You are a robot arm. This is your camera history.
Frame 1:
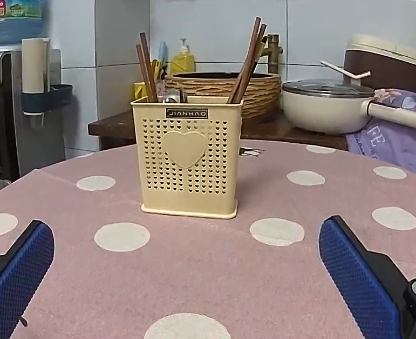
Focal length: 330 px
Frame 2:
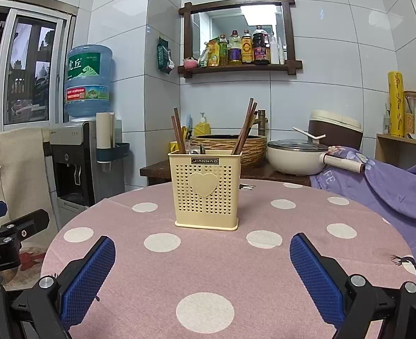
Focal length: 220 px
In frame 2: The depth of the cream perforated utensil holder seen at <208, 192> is 42 centimeters.
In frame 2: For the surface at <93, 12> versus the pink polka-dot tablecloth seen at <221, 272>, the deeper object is the surface at <93, 12>.
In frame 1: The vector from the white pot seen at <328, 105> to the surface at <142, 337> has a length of 73 centimeters.
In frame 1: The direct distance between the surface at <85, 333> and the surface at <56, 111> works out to 100 centimeters.
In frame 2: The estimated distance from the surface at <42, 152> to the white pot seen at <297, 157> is 125 centimeters.
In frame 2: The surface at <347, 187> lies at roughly 70 centimeters from the camera.
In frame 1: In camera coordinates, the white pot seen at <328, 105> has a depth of 81 centimeters.
